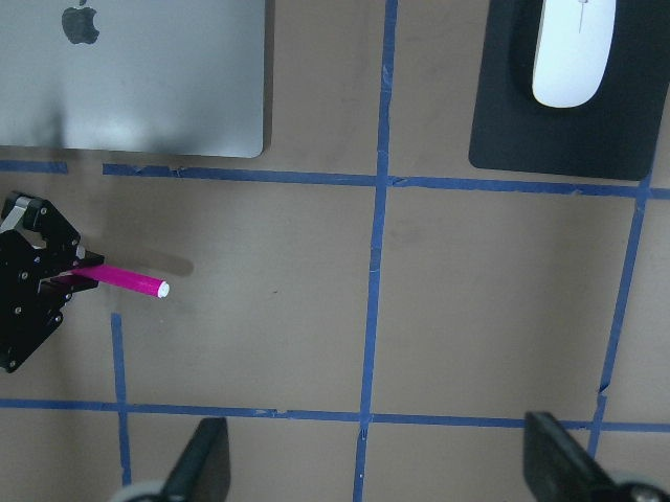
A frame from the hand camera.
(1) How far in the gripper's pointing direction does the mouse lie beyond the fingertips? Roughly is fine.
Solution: 252 mm
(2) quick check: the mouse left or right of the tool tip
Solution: right
